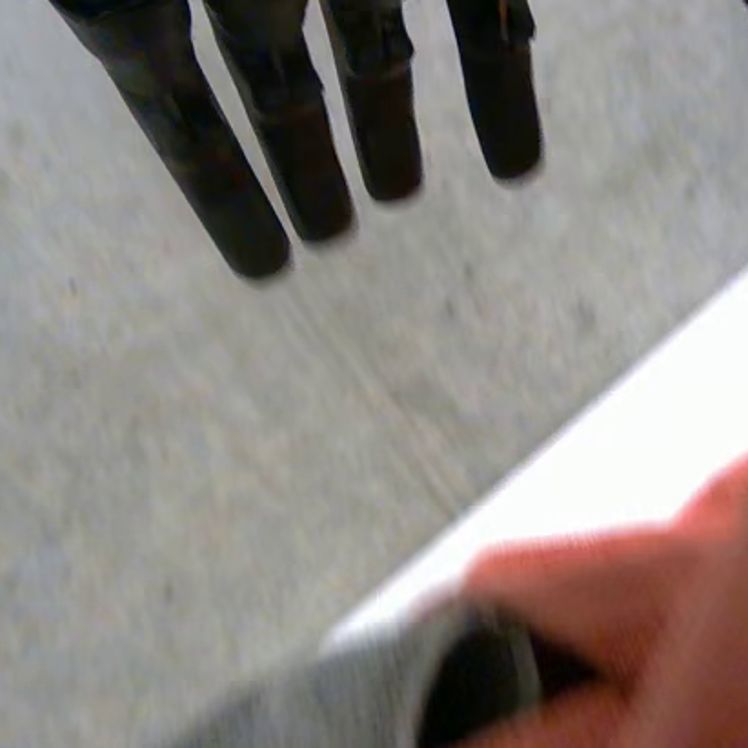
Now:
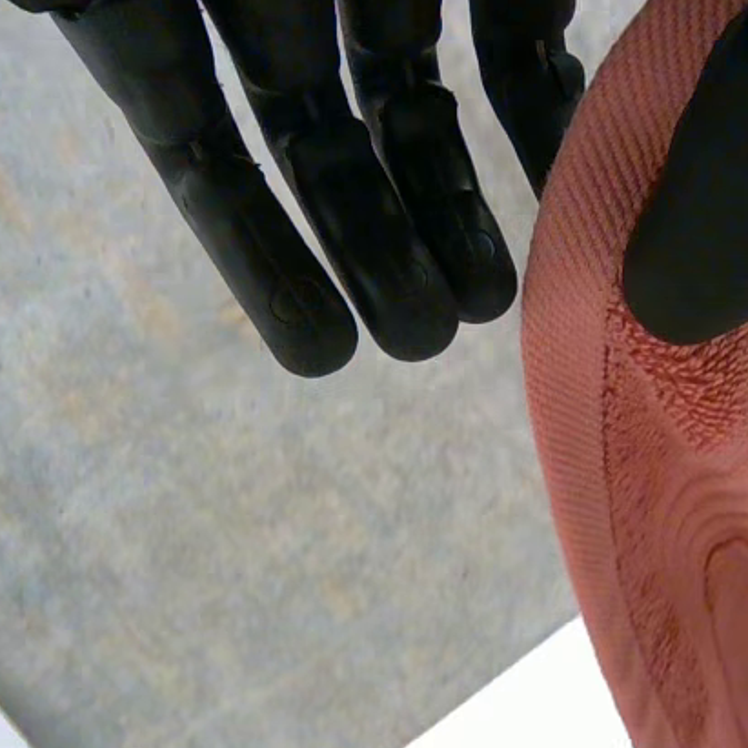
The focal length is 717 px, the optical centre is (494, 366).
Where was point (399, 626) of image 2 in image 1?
[72, 674]
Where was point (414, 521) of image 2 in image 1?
[90, 526]
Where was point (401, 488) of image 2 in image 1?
[70, 483]
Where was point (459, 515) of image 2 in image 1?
[157, 515]
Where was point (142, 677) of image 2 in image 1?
out of view
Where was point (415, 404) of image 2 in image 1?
[89, 374]
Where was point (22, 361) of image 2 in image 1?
out of view
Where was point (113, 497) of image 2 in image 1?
out of view
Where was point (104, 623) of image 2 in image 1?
out of view
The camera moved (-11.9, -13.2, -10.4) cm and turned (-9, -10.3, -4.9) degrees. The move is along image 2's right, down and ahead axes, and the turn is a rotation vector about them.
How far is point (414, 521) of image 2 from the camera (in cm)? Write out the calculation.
In image 1: (90, 526)
Lens distortion: small
Corrected for the turn = (90, 526) rotated by (9, 10.3, 4.9) degrees = (245, 377)
Shift in x = 245 - 414 = -169 px
Pixels from centre = 245 - 494 = -249 px
Depth = (focal length * move right - pixels from centre * move ahead) / shift = (717 * (-11.9) - (-249) * (-10.4)) / (-169) = (-8532.3 - 2589.6) / (-169) = -11121.9 / (-169) = 65.8 cm
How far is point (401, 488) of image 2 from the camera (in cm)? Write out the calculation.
In image 1: (70, 483)
Lens distortion: small
Corrected for the turn = (70, 483) rotated by (9, 10.3, 4.9) degrees = (229, 336)
Shift in x = 229 - 401 = -172 px
Pixels from centre = 229 - 494 = -265 px
Depth = (focal length * move right - pixels from centre * move ahead) / shift = (717 * (-11.9) - (-265) * (-10.4)) / (-172) = (-8532.3 - 2756) / (-172) = -11288.3 / (-172) = 65.6 cm
